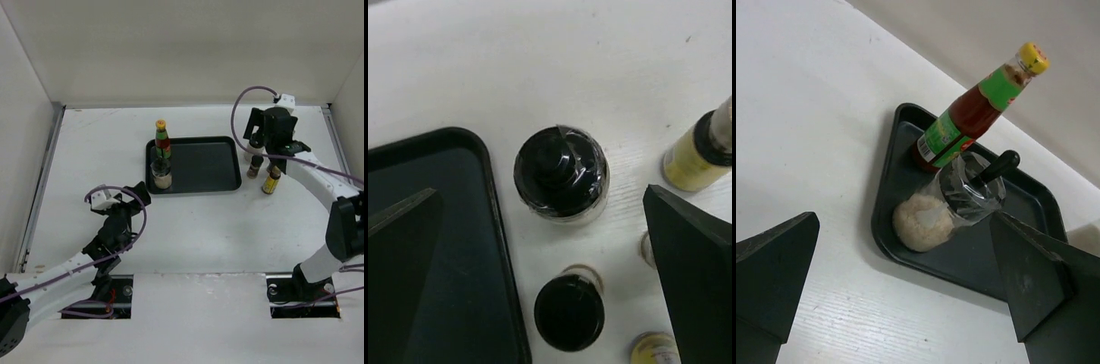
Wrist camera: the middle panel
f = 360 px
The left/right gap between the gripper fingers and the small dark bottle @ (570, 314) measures 1.4 centimetres to the right.
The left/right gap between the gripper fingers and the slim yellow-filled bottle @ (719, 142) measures 9.7 centimetres to the right.
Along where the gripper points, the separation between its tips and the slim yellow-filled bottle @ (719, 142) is 4.7 centimetres.
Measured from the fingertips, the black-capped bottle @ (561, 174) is 4.9 centimetres away.
